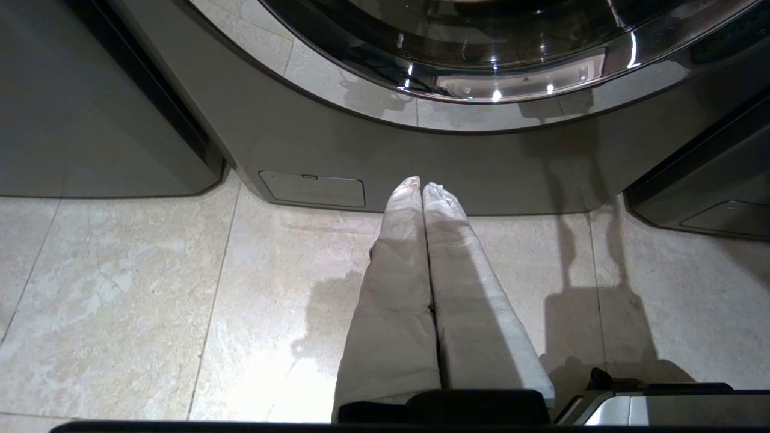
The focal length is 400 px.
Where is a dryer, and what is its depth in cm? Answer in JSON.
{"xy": [522, 100], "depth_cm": 40.6}
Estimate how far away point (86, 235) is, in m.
0.745
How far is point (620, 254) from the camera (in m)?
0.736
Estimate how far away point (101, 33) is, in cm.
42.8
